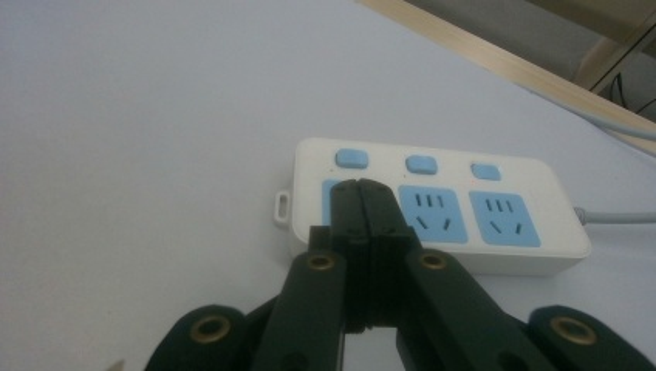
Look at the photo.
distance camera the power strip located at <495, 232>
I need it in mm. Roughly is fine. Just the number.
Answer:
178
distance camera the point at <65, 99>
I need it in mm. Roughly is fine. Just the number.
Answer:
222
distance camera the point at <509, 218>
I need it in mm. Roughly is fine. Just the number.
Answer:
185
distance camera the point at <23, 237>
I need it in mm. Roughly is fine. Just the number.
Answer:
168
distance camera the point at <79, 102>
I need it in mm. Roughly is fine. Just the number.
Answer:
222
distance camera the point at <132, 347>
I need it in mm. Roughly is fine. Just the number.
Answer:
148
